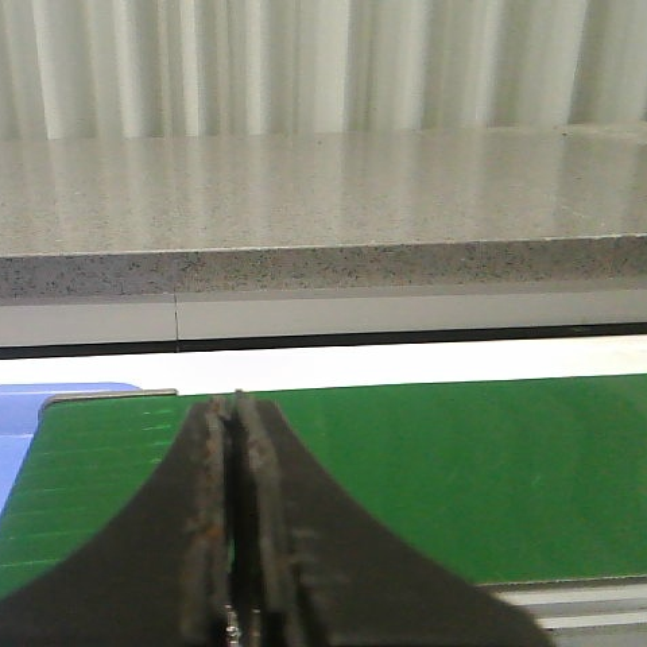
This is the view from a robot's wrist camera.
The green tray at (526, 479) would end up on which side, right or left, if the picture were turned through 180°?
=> left
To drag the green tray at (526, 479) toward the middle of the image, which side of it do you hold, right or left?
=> left
